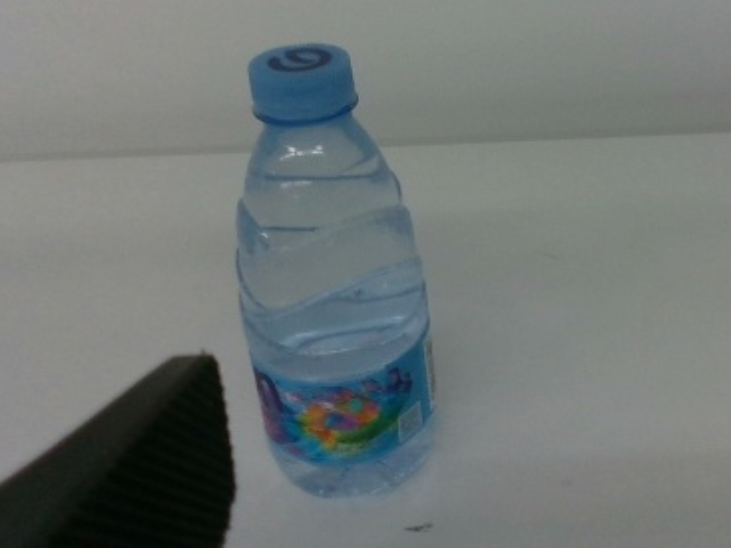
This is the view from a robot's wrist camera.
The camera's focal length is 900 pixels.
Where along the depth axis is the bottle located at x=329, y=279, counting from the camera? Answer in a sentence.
Measured from the camera, the bottle located at x=329, y=279 is 289 millimeters away.
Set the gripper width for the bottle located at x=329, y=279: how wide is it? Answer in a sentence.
A grasp on the bottle located at x=329, y=279 requires a jaw opening of about 60 millimeters.
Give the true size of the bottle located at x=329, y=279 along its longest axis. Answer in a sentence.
In real life, the bottle located at x=329, y=279 is about 161 millimeters long.
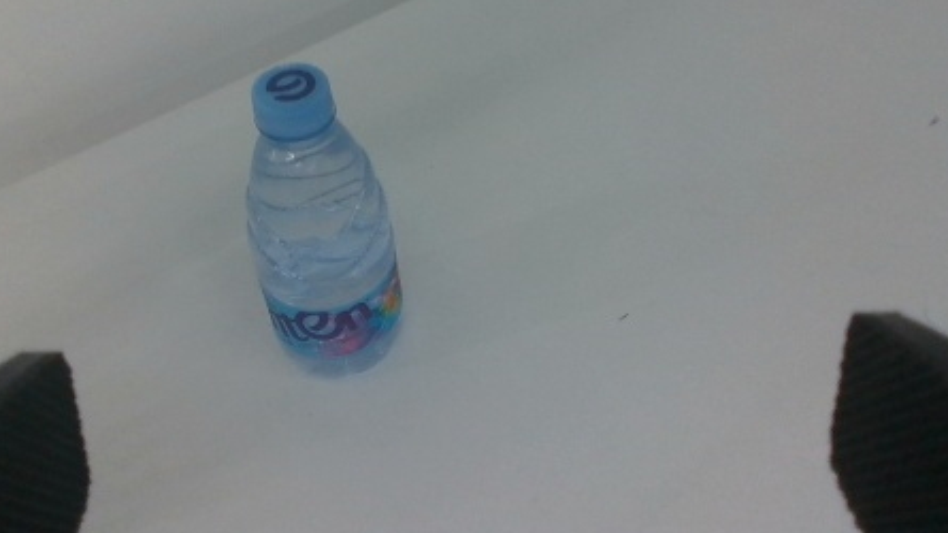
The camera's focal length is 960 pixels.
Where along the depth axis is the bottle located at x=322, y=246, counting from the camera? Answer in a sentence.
Measured from the camera, the bottle located at x=322, y=246 is 407 millimeters away.
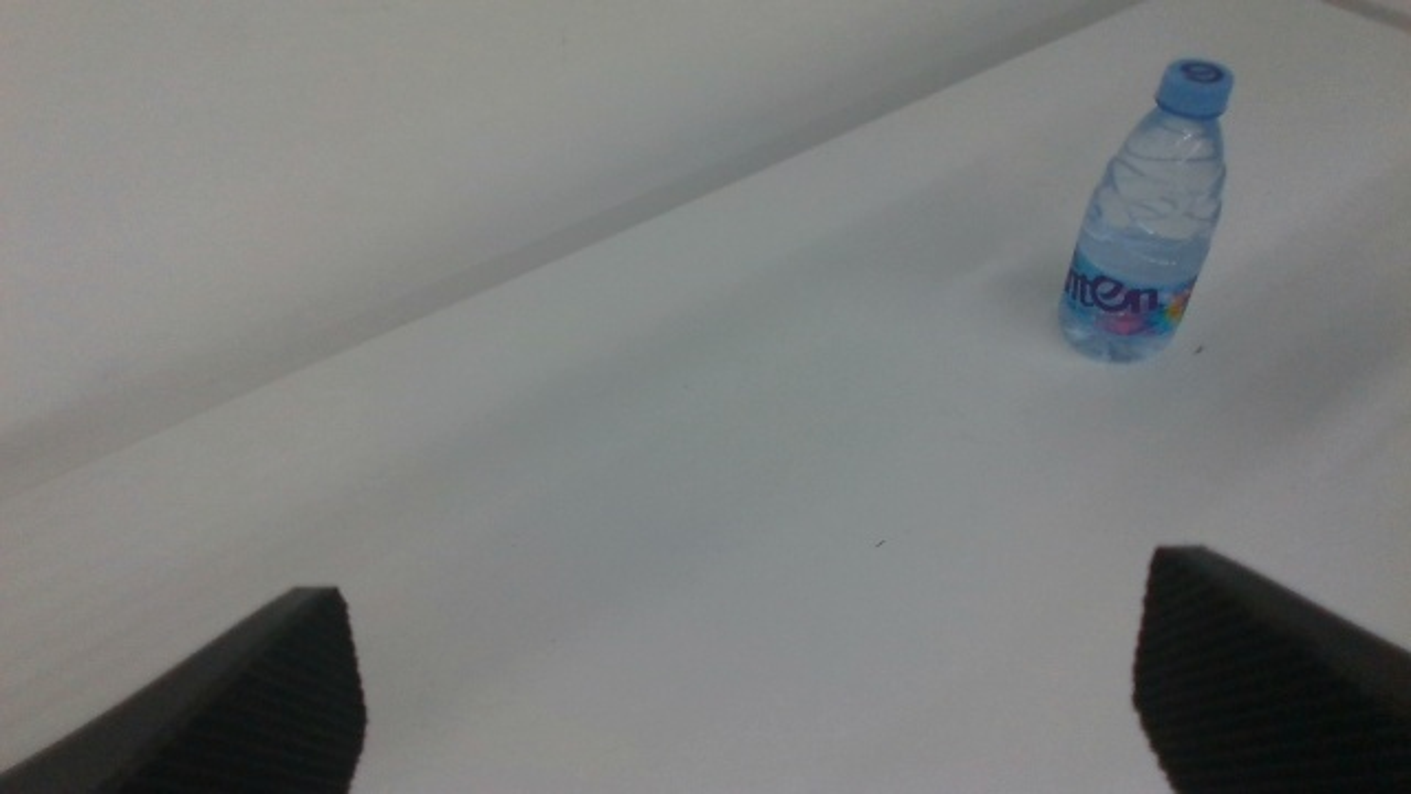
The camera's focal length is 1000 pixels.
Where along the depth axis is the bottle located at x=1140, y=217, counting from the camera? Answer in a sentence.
Measured from the camera, the bottle located at x=1140, y=217 is 497 millimeters away.
